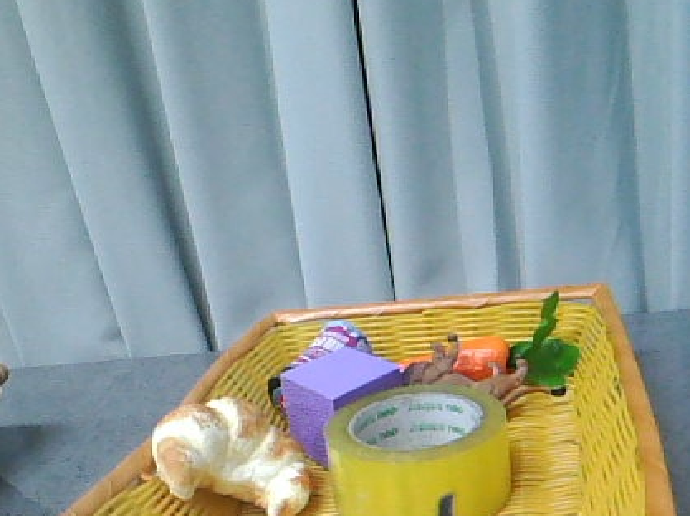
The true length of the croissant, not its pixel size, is 0.094 meters.
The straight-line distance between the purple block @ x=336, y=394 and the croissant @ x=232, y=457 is 0.076 meters.
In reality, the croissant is 0.058 meters wide.
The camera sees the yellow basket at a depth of 0.443 meters.
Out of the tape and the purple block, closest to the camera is the tape.
